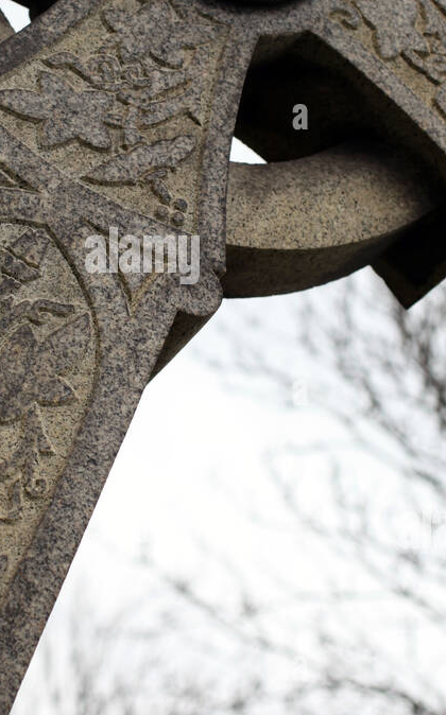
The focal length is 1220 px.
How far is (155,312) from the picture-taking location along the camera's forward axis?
228 cm

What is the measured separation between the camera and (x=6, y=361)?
2140 millimetres

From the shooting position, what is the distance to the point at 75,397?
216 cm

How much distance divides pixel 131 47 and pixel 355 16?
0.59 metres

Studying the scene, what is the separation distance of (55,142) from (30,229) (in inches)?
7.9

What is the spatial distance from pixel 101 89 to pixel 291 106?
631mm

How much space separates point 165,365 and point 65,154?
469 millimetres

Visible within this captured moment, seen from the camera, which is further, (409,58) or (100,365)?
(409,58)

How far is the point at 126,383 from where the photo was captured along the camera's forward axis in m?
2.20

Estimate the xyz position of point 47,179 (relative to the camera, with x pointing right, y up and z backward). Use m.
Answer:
(-0.33, 0.34, -2.30)

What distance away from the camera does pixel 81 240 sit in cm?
228

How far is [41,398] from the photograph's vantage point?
6.99 feet

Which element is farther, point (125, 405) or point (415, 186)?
point (415, 186)

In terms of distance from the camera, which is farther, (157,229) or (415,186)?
(415,186)

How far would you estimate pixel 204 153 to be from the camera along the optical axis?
8.14 ft

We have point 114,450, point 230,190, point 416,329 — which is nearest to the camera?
point 114,450

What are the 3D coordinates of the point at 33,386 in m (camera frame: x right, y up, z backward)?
(-0.33, -0.05, -2.14)

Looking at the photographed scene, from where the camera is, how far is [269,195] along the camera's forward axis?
8.44ft

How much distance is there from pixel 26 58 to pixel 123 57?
8.7 inches

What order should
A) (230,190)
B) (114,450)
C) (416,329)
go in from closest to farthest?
(114,450) → (230,190) → (416,329)

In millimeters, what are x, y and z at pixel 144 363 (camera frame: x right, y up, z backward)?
(-143, -10, -2238)

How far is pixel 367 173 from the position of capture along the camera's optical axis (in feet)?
9.05

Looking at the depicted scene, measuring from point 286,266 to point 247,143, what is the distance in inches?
23.7
